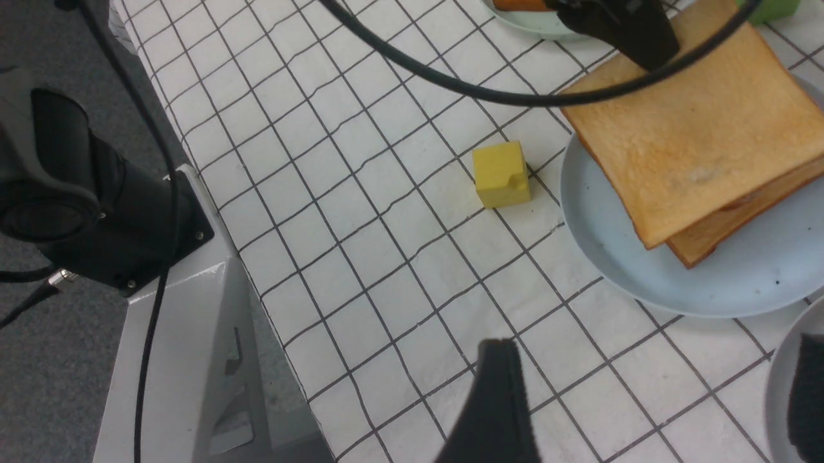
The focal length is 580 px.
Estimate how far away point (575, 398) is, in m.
0.383
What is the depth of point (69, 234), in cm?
40.3
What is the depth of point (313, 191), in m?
0.498
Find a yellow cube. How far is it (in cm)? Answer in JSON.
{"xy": [502, 175], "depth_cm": 41.5}
